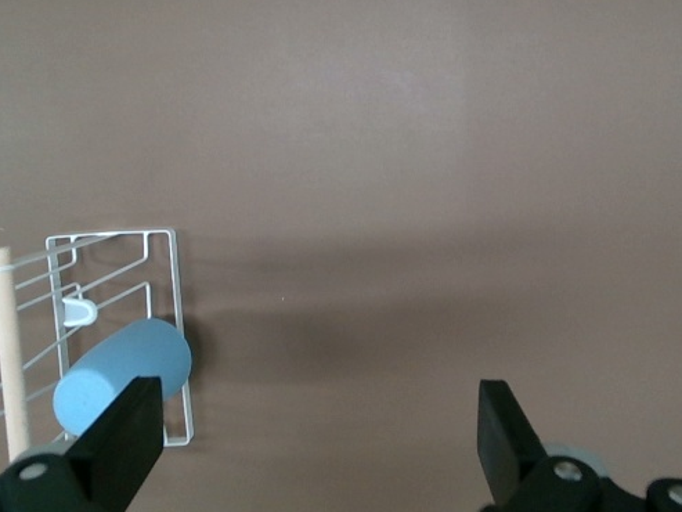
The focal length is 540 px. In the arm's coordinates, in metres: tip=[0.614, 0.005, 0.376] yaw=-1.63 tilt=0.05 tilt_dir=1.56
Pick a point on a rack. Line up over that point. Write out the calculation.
Rack: at (173, 284)
Going straight down, the gripper lands at: (366, 214)
Error right in the picture ≈ -0.198 m
Error up in the picture ≈ -0.071 m
Picture right, in the arm's axes = (cos(yaw), sin(yaw)) = (cos(-1.63), sin(-1.63)) = (-0.059, -0.998)
Picture up, in the arm's axes = (-sin(yaw), cos(yaw)) = (0.998, -0.059)
Move = error right × picture right + error up × picture up = -0.198 × (-0.059, -0.998) + (-0.071) × (0.998, -0.059) = (-0.059, 0.202) m
New position = tip + move = (0.614, 0.005) + (-0.059, 0.202) = (0.555, 0.207) m
Length of the move = √((-0.059)² + 0.202²) = 0.210 m
Lined up already (within 0.02 m)? 0.210 ≥ 0.02, so no
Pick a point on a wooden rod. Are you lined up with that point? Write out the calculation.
Wooden rod: at (2, 346)
Going straight down, the gripper lands at: (366, 214)
Error right in the picture ≈ -0.255 m
Error up in the picture ≈ -0.068 m
Picture right, in the arm's axes = (cos(yaw), sin(yaw)) = (cos(-1.63), sin(-1.63)) = (-0.059, -0.998)
Picture up, in the arm's axes = (-sin(yaw), cos(yaw)) = (0.998, -0.059)
Move = error right × picture right + error up × picture up = -0.255 × (-0.059, -0.998) + (-0.068) × (0.998, -0.059) = (-0.053, 0.259) m
New position = tip + move = (0.614, 0.005) + (-0.053, 0.259) = (0.561, 0.264) m
Length of the move = √((-0.053)² + 0.259²) = 0.264 m
Lined up (within 0.02 m)? 0.264 ≥ 0.02, so no
